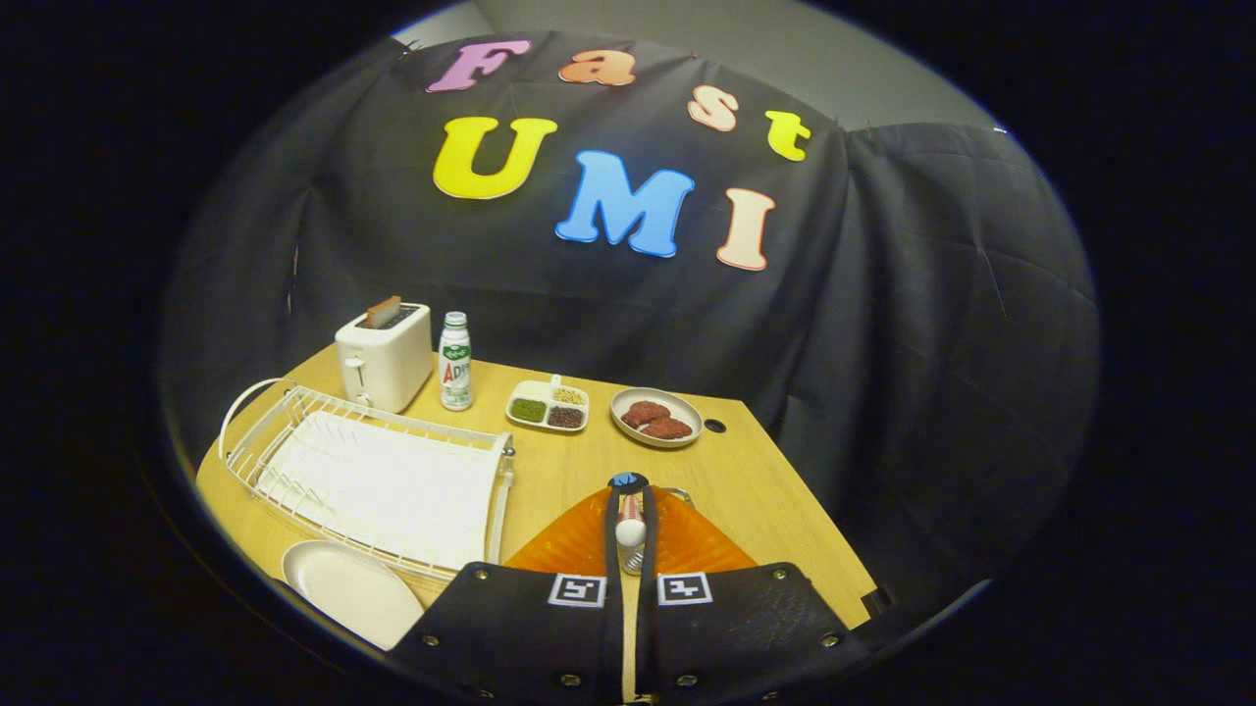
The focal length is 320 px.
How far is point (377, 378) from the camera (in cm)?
38.7
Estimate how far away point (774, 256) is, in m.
0.900
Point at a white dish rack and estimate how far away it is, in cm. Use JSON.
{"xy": [377, 477], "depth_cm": 30.8}
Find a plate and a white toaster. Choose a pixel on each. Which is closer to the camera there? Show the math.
Plate: at (639, 393), depth ≈ 70.8 cm
White toaster: at (386, 354), depth ≈ 38.7 cm
Compare the depths: 38.7 < 70.8
Closer to the camera: white toaster
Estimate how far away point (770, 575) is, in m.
0.061
